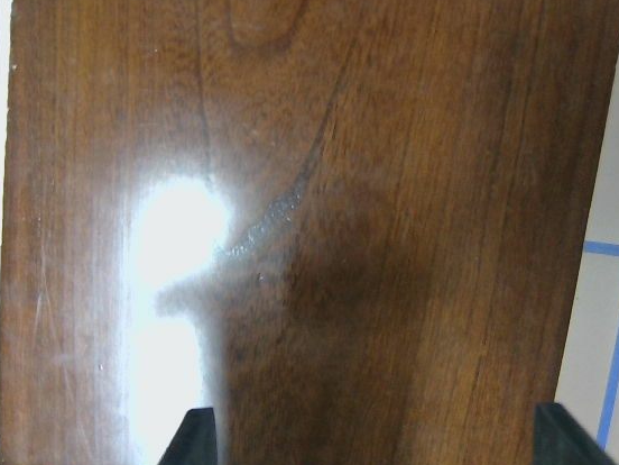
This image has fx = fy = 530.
So how far away from us is point x=501, y=44 in this picture?
Approx. 217 millimetres.
What's the camera depth reading for point x=572, y=276?
Approx. 230 millimetres.
What's the range from the camera to point x=64, y=389?
Approx. 248 millimetres.
Estimate the camera's range to point x=279, y=438.
Approx. 247 millimetres.
